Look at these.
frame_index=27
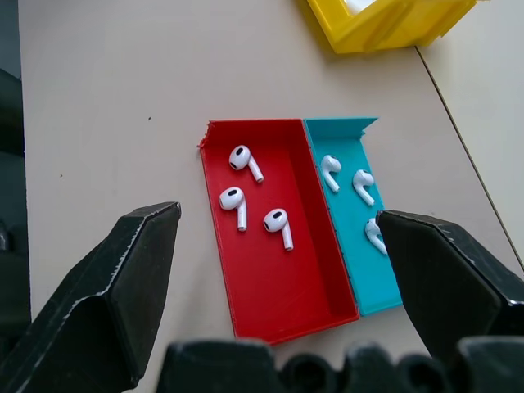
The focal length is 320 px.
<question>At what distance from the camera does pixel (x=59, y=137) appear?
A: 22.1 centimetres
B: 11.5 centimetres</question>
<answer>A</answer>
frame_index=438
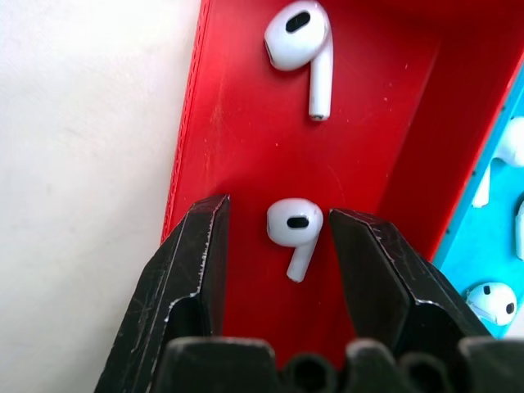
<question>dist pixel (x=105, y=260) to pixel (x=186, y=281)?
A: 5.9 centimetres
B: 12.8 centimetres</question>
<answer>A</answer>
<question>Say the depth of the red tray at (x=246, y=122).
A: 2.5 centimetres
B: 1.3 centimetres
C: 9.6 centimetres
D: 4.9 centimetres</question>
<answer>C</answer>
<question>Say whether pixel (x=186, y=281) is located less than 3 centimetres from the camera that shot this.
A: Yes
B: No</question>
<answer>B</answer>
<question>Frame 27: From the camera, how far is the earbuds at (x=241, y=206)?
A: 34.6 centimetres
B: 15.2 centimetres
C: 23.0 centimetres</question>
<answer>C</answer>
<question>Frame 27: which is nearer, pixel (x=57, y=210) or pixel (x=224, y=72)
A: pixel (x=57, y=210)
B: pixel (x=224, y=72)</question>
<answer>A</answer>
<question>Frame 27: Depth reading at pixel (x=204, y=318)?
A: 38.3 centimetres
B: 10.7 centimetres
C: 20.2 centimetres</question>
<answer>C</answer>
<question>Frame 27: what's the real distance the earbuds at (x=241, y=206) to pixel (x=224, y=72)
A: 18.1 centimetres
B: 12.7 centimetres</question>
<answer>B</answer>
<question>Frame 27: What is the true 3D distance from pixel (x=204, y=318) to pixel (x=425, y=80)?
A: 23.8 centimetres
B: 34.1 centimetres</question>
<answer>B</answer>
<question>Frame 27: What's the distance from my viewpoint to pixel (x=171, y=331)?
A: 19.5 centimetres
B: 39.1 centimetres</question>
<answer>A</answer>
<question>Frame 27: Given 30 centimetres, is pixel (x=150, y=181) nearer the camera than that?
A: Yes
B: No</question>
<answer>A</answer>
